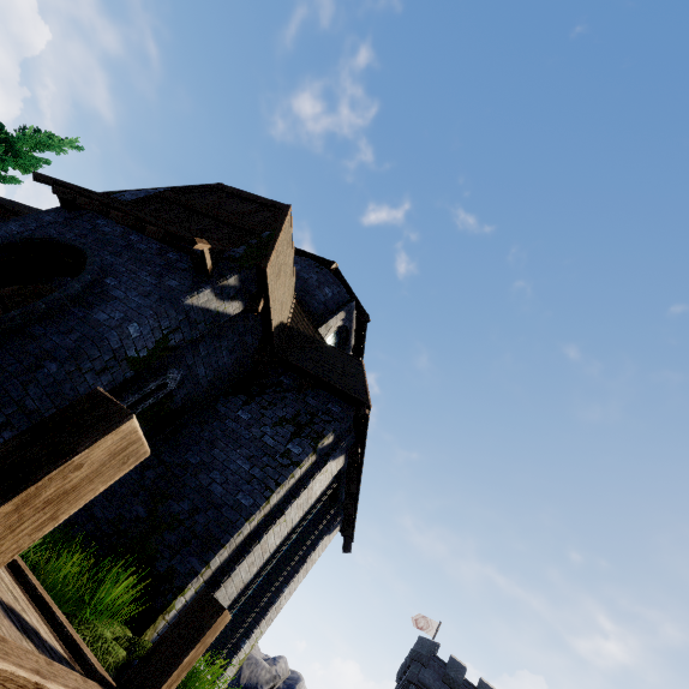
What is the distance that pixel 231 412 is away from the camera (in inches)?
362

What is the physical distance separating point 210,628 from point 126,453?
2.83 m

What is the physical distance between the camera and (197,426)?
8826mm

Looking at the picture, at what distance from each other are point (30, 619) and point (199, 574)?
11.5ft

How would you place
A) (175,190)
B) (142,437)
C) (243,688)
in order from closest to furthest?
(142,437)
(243,688)
(175,190)

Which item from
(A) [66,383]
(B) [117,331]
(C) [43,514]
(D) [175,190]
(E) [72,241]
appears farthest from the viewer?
(D) [175,190]

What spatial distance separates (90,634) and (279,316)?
7.48 m

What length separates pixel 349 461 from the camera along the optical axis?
30.8ft

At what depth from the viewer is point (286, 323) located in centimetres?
1186

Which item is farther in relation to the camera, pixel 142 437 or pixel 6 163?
pixel 6 163

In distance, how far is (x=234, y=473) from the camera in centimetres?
794

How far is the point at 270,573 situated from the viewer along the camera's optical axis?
9.75m

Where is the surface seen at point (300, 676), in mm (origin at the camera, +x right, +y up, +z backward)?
(-1480, -10962, -12384)

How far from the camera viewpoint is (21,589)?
3827 millimetres

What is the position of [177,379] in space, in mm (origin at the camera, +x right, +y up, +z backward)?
(-3619, -771, -8223)

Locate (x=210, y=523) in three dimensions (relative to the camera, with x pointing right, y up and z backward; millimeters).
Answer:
(-2531, -3375, -7114)

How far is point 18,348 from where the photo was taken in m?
6.13

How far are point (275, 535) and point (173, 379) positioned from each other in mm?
3960

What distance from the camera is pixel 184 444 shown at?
8434 mm

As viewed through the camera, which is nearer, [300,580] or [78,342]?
[78,342]

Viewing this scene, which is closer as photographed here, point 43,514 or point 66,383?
point 43,514

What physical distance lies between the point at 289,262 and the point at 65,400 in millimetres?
7247

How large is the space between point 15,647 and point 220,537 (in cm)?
511
